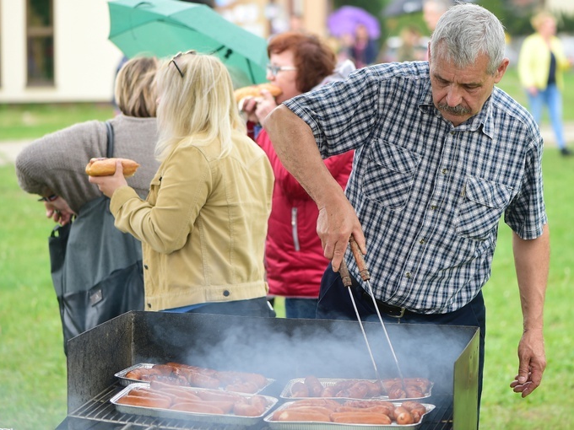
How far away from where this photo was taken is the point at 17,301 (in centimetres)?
1273

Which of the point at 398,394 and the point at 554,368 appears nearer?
the point at 398,394

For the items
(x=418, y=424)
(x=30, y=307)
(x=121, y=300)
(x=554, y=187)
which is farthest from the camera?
(x=554, y=187)

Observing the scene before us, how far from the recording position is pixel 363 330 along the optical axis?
5.52 meters

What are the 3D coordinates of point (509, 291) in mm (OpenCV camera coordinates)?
(1967, 675, 13563)

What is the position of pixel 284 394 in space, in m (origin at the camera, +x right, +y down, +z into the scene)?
(-0.01, 0.66, 5.63)

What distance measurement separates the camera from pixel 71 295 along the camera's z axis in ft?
25.3

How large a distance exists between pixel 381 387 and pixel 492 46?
129 cm

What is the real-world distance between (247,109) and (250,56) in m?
0.50

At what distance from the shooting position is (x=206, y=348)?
6.25 meters

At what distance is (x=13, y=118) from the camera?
3621 centimetres

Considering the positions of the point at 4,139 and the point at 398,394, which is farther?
the point at 4,139

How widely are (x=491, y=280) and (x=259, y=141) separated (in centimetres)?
581

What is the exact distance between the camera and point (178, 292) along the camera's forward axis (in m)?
6.79

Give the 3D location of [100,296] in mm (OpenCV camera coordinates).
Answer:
(-920, 401, 7562)

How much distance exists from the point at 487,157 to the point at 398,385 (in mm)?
931

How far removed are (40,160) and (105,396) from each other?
1.91 metres

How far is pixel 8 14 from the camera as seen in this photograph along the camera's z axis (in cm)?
3931

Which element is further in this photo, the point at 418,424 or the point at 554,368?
the point at 554,368

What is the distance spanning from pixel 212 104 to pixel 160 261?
74 cm

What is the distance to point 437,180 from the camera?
573cm

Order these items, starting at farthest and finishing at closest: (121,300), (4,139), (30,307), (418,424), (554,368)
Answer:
(4,139) > (30,307) > (554,368) > (121,300) > (418,424)

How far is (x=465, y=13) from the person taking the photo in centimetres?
517
